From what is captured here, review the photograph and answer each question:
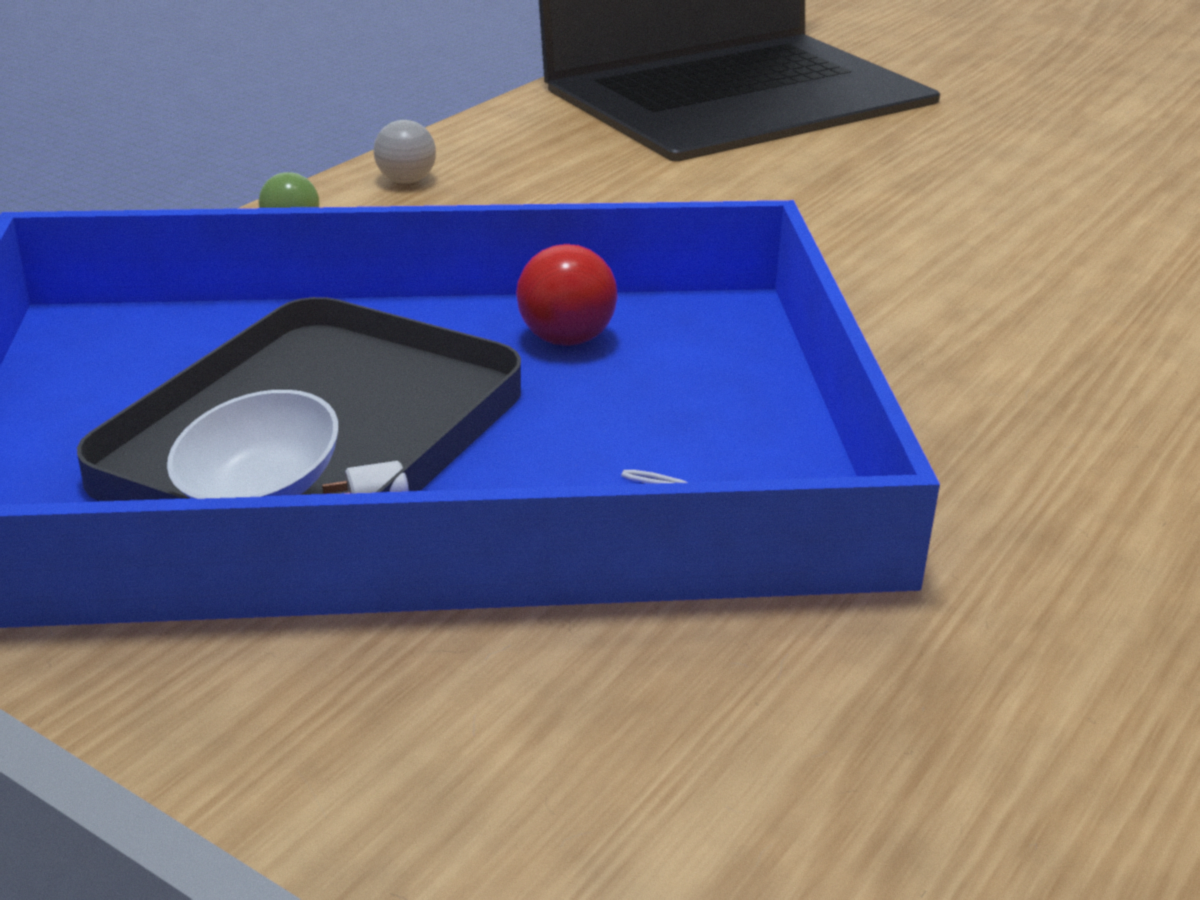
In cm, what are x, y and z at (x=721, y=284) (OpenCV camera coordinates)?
(9.7, -13.2, 119.6)

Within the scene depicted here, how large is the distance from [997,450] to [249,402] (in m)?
0.49

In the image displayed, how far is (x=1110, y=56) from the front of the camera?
68.79 inches

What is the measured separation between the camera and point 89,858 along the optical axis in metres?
0.51

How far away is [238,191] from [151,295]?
2449mm

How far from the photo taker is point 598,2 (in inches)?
62.54

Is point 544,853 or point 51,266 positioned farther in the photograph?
point 51,266

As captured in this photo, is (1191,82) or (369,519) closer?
(369,519)

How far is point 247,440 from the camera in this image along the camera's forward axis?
3.040 ft

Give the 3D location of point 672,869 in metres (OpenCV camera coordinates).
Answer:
(0.034, 0.195, 0.696)

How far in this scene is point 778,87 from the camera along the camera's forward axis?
5.213 feet

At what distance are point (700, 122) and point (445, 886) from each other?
3.217 ft

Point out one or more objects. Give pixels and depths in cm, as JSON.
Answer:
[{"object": "ball", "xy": [404, 151], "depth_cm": 133.6}, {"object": "bowl", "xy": [255, 446], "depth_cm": 92.6}]

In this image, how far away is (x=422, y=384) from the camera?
105.5 centimetres

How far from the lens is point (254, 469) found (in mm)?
912

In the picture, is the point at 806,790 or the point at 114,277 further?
the point at 114,277

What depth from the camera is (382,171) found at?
4.448 feet

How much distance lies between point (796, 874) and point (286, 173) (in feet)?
2.59
